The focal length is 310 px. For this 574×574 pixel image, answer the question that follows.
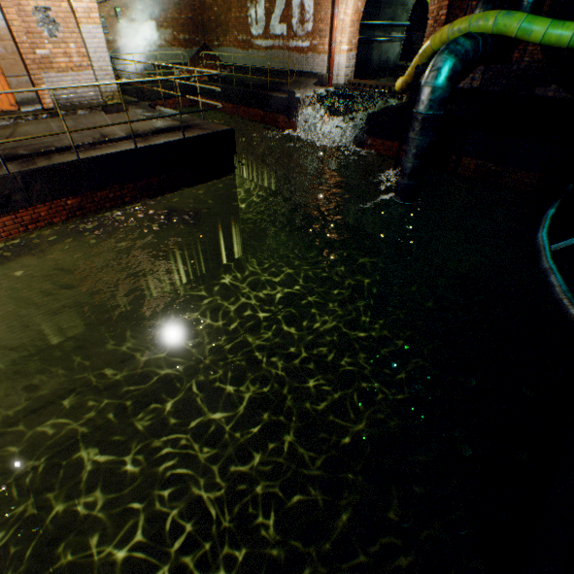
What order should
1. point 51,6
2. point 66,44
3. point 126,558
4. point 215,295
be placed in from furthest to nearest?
1. point 215,295
2. point 66,44
3. point 51,6
4. point 126,558

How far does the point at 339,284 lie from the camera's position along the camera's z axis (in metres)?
11.6

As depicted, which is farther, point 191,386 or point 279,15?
point 279,15

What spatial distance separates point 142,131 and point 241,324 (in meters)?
6.00

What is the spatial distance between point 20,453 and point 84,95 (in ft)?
28.3

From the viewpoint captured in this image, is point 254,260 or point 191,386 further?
point 254,260

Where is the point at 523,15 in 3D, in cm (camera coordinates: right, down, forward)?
(474, -545, 618)

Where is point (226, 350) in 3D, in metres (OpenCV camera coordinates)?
(-1.78, 1.86, 9.19)

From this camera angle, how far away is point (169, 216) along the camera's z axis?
28.3 feet

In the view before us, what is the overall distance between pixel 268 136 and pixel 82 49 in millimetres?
8317

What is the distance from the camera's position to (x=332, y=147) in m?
12.4

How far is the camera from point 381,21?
1366 centimetres

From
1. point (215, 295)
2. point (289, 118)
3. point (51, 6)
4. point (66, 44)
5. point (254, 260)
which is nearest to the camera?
point (51, 6)

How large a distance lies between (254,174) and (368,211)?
7192 millimetres

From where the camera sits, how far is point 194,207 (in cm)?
904

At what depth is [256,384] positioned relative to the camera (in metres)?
8.33

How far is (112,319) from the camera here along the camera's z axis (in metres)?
8.81

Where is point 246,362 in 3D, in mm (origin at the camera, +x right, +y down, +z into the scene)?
(-1163, 2148, 8855)

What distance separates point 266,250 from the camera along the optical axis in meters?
13.0

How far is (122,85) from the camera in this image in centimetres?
1522

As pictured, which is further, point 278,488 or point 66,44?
point 66,44

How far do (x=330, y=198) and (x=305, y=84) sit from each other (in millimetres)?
5264

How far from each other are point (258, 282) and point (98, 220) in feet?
17.2
